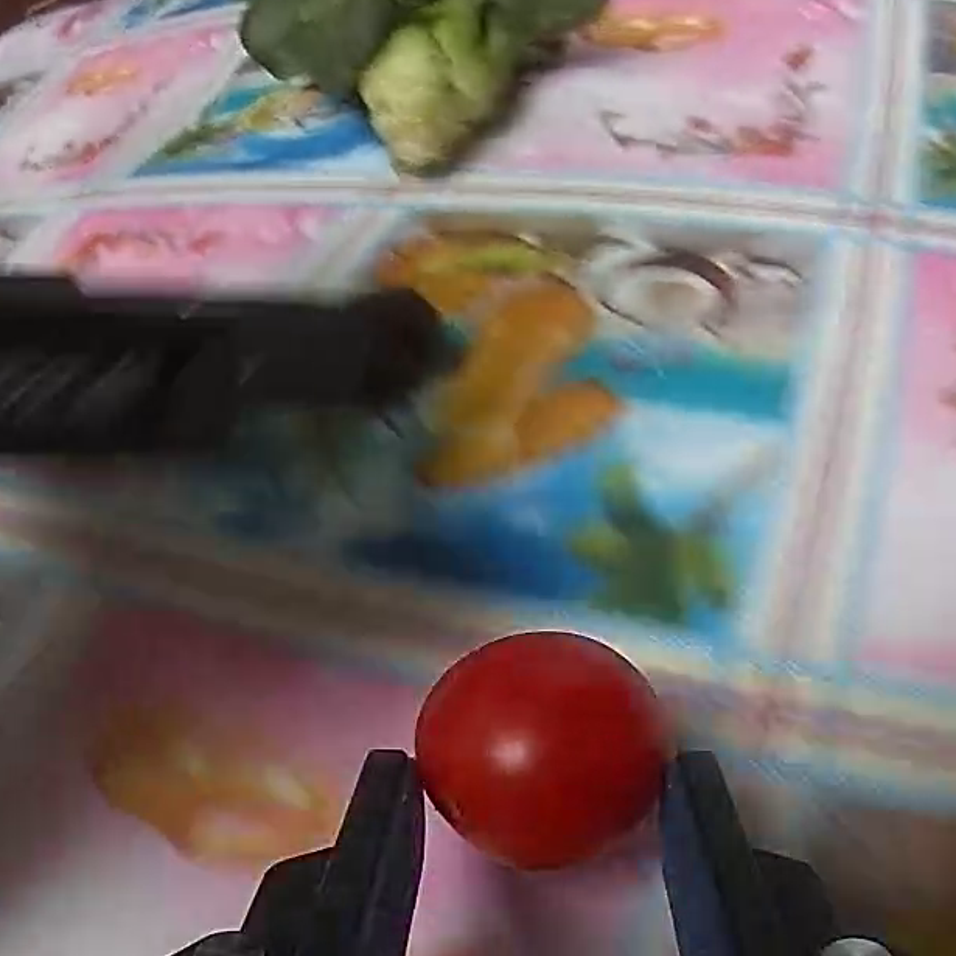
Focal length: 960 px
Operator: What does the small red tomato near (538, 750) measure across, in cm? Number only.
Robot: 3.2
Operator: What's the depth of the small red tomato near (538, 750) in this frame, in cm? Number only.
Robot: 11.7
